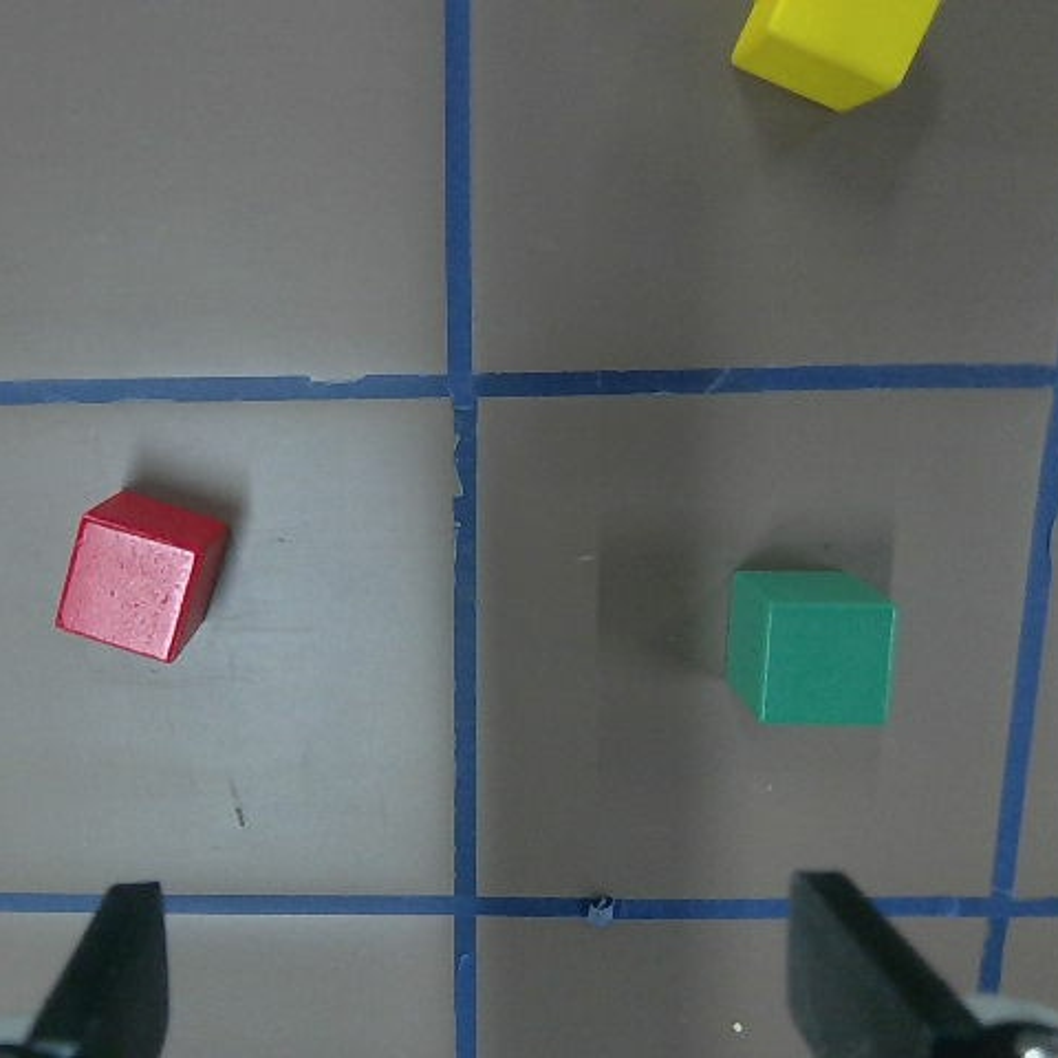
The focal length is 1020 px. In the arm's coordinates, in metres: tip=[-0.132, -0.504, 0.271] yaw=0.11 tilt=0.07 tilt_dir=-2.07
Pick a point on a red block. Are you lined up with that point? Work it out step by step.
Red block: at (146, 563)
Spot straight below the gripper: (450, 554)
Offset right in the picture ≈ -0.117 m
Offset up in the picture ≈ 0.008 m
Picture right, in the arm's axes = (cos(yaw), sin(yaw)) = (cos(0.11), sin(0.11)) = (0.994, 0.110)
Picture up, in the arm's axes = (-sin(yaw), cos(yaw)) = (-0.110, 0.994)
Move = offset right · picture right + offset up · picture up = -0.117 · (0.994, 0.110) + 0.008 · (-0.110, 0.994) = (-0.117, -0.005) m
Goal = tip + move = (-0.132, -0.504) + (-0.117, -0.005) = (-0.249, -0.509) m
Distance to move = √((-0.117)² + (-0.005)²) = 0.117 m
Lined up (within 0.02 m)? 0.117 ≥ 0.02, so no
